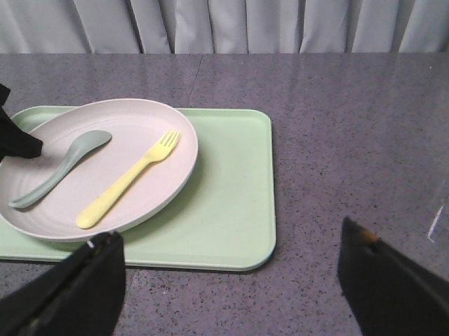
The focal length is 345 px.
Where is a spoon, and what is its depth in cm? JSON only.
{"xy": [60, 168], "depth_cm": 42.2}
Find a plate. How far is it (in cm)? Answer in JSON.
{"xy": [132, 140], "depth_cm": 46.7}
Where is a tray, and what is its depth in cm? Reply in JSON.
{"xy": [231, 210], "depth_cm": 36.7}
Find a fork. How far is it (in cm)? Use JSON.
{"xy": [126, 181], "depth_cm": 40.2}
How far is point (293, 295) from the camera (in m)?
0.293
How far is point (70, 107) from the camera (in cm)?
52.9
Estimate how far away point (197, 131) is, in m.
0.484
